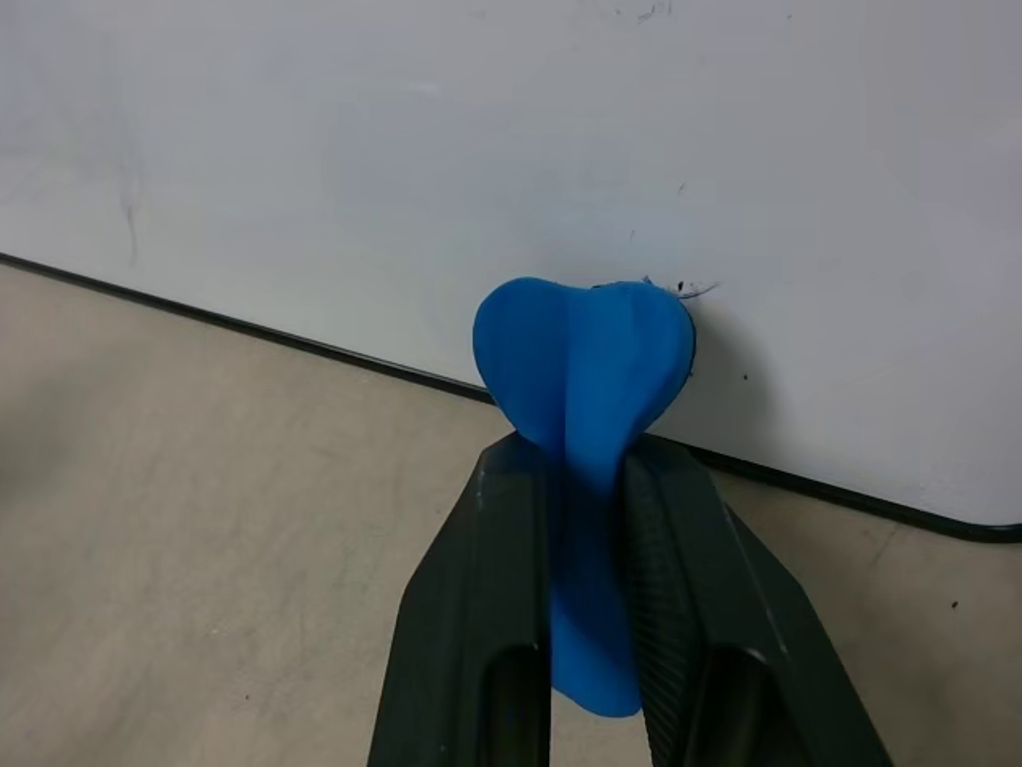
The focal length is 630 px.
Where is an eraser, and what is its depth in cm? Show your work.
Location: (585, 376)
Edges: (574, 701), (585, 286)
Size in pixels = sqrt((585 - 574)^2 + (701 - 286)^2) = 415 px
Real size ≈ 6.3 cm
Distance from the camera = focal length * real size / size in pixels = 630 * 6.3 / 415 = 9.6 cm
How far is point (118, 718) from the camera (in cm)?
13.1
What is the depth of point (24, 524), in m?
0.16
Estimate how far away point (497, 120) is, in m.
0.10
